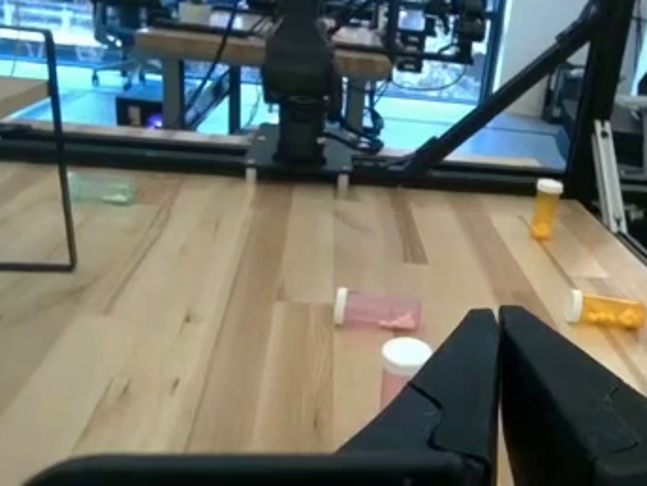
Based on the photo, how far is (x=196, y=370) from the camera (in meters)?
0.406

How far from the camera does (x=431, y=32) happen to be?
2.579 meters

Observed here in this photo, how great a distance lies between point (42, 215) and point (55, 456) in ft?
1.108

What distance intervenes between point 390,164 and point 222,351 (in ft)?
1.382

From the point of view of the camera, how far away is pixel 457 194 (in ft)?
2.499

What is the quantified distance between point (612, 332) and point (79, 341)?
391 millimetres

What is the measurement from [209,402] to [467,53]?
7.147ft

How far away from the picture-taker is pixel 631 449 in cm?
5.4

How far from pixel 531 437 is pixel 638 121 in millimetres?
2512

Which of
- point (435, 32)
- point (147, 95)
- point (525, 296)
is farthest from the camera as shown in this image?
point (147, 95)

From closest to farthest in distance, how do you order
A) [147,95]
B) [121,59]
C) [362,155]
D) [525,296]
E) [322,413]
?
1. [322,413]
2. [525,296]
3. [362,155]
4. [147,95]
5. [121,59]

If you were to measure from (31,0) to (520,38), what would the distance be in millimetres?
3310

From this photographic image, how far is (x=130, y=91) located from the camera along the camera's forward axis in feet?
10.283

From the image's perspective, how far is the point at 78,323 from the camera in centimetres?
45.4

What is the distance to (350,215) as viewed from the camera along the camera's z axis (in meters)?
0.669

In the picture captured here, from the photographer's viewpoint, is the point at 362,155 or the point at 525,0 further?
the point at 525,0

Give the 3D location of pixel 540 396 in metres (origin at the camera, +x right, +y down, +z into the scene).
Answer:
(0.027, 0.019, 0.072)

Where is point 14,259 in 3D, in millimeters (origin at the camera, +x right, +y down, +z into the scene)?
(-241, 12, 538)

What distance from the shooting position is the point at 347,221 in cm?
65.7

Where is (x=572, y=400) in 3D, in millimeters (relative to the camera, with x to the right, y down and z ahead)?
(29, 18, 66)

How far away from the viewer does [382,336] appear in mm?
449

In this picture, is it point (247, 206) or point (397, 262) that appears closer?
point (397, 262)

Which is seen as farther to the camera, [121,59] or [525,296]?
[121,59]
